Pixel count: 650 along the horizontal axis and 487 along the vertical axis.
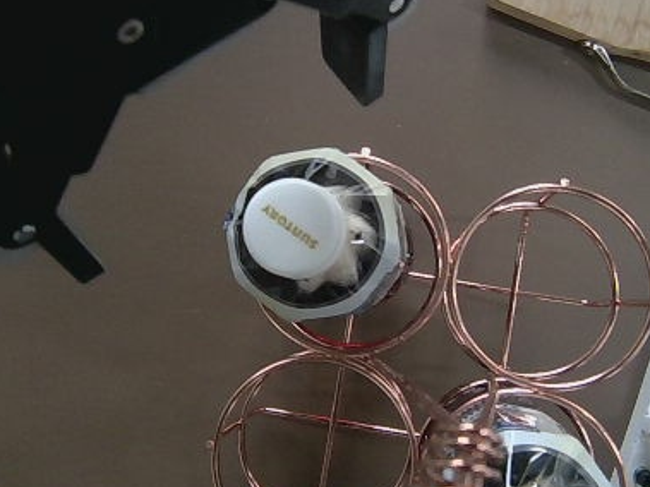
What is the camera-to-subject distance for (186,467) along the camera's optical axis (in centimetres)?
43.9

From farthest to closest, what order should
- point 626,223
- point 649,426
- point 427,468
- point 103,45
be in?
1. point 649,426
2. point 626,223
3. point 427,468
4. point 103,45

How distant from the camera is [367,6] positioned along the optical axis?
170 mm

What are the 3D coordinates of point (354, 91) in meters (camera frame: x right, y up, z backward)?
(0.008, 0.040, -0.212)

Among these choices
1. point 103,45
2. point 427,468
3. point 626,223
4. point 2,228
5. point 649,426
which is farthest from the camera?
point 649,426

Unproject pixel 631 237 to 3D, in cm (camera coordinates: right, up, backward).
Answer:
(18.2, 0.4, -46.8)

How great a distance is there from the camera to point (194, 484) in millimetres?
440

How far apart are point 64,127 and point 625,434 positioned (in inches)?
16.69

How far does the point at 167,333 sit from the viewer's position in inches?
17.15

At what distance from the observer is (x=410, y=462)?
0.448 metres

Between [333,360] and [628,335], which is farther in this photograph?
[628,335]

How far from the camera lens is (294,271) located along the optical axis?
26.4cm

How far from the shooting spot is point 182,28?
134 millimetres

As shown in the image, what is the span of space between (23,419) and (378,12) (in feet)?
1.107

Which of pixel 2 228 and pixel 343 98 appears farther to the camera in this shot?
pixel 343 98

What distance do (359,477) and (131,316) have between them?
15.6cm

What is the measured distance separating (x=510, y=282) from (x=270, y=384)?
0.149 m

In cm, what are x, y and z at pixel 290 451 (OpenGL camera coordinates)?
(-1.9, -11.6, -44.6)

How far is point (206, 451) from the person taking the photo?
0.440m

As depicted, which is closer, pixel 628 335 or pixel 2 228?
pixel 2 228

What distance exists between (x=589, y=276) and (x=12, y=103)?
0.395 meters

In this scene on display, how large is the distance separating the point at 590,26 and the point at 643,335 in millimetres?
177

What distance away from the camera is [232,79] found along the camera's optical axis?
43.6 cm
